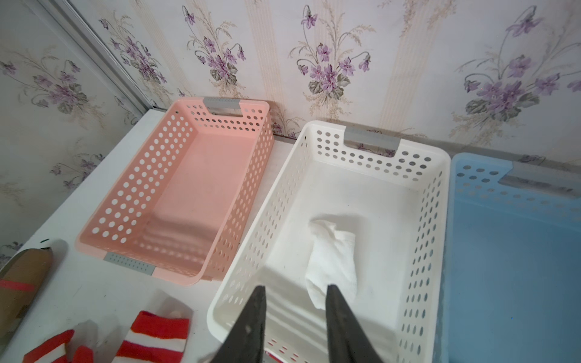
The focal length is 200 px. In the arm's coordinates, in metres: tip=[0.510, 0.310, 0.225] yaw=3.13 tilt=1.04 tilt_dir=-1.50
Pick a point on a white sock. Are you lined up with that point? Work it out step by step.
White sock: at (333, 260)
Where the gripper would land if it went straight down: (315, 312)
Gap right in the image ≈ 0.028 m
Gap up in the image ≈ 0.053 m
Image right, in the arm's axes = (cos(yaw), sin(yaw)) = (cos(3.13), sin(3.13)) = (-1.000, 0.012)
Image up, in the arm's axes = (-sin(yaw), cos(yaw)) = (-0.012, -1.000)
Move = gap right × image right + gap up × image up = 0.028 × (-1.000, 0.012) + 0.053 × (-0.012, -1.000) = (-0.029, -0.053) m
Goal = tip + move = (0.510, 0.310) + (-0.029, -0.053) = (0.481, 0.257) m
Length of the move = √((-0.029)² + (-0.053)²) = 0.060 m
Lined up (within 0.02 m)? 0.060 ≥ 0.02, so no
